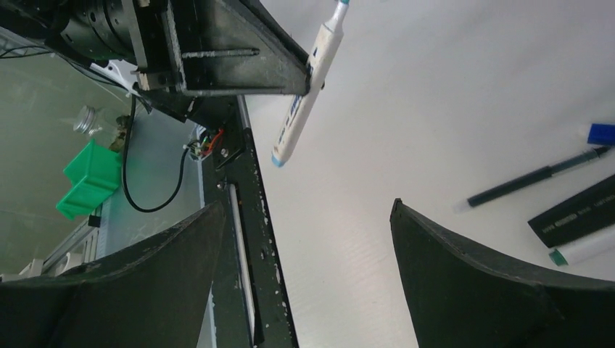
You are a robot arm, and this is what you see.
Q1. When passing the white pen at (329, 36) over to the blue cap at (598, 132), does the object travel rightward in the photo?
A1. yes

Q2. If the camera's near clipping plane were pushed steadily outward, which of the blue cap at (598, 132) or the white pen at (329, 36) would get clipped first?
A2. the white pen

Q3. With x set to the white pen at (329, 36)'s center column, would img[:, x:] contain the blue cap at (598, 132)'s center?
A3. yes

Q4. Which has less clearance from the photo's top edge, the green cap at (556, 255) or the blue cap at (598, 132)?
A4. the blue cap

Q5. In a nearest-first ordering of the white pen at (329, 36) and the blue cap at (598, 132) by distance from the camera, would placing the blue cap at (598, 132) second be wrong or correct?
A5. correct

